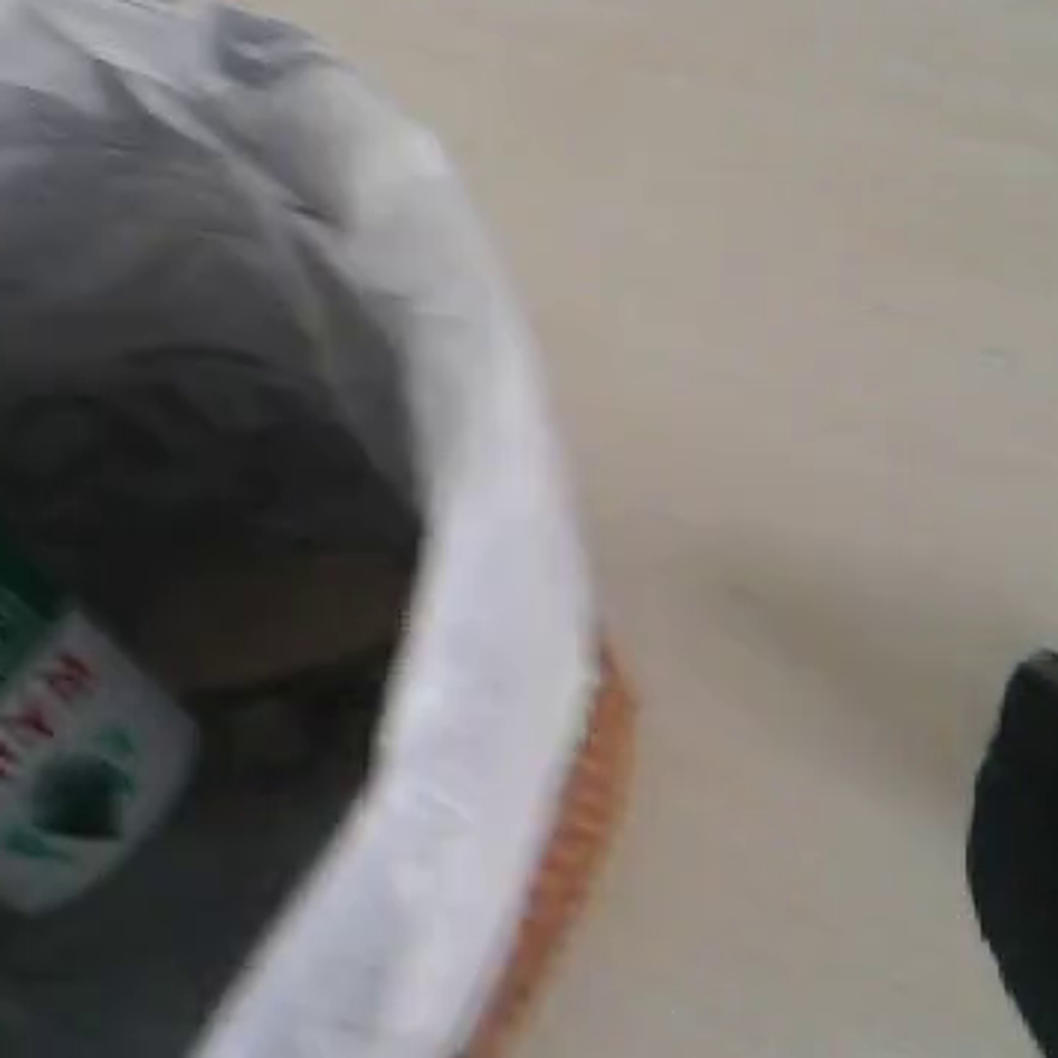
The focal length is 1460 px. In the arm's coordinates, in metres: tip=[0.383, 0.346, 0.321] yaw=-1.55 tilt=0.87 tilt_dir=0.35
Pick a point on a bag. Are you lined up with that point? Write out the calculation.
Bag: pixel (52, 197)
Where the gripper would land if lowered straight down: (776, 1001)
Error right in the image ≈ -0.121 m
Error up in the image ≈ 0.156 m
Image right, in the arm's axes = (cos(yaw), sin(yaw)) = (cos(-1.55), sin(-1.55)) = (0.021, -1.000)
Image up, in the arm's axes = (-sin(yaw), cos(yaw)) = (1.000, 0.021)
Move = error right * image right + error up * image up = -0.121 * (0.021, -1.000) + 0.156 * (1.000, 0.021) = (0.153, 0.124) m
New position = tip + move = (0.383, 0.346) + (0.153, 0.124) = (0.536, 0.470) m
Length of the move = sqrt(0.153^2 + 0.124^2) = 0.197 m
Lined up (within 0.02 m)? 0.197 >= 0.02, so no
